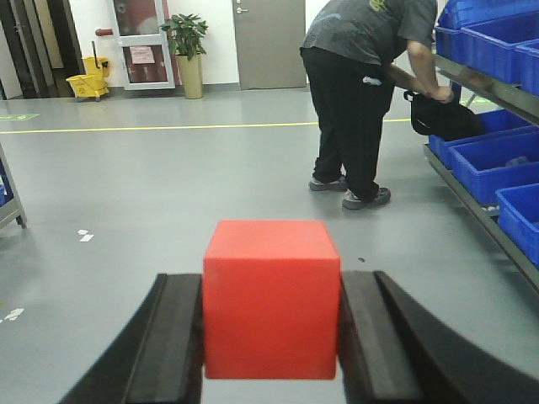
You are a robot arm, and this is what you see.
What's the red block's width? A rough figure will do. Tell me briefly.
Roughly 3 centimetres.
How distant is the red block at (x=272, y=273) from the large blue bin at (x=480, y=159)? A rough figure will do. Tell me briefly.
About 212 centimetres, straight-line.
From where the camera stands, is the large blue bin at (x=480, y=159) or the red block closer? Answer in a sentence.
The red block is nearer.
